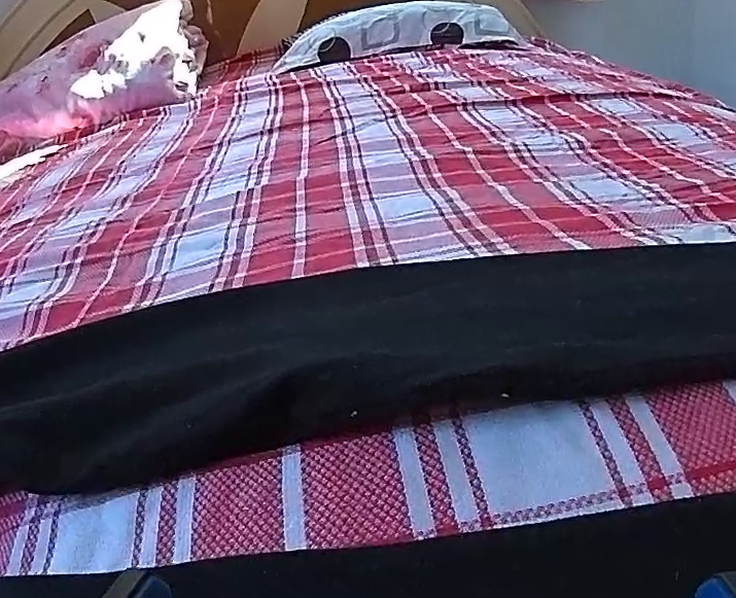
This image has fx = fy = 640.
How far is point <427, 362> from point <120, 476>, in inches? about 5.0 in
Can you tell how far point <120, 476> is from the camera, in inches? about 8.9 in
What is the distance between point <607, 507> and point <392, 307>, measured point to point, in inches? about 5.8 in
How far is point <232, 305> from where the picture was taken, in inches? about 13.2 in
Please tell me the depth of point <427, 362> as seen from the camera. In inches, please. about 8.9 in
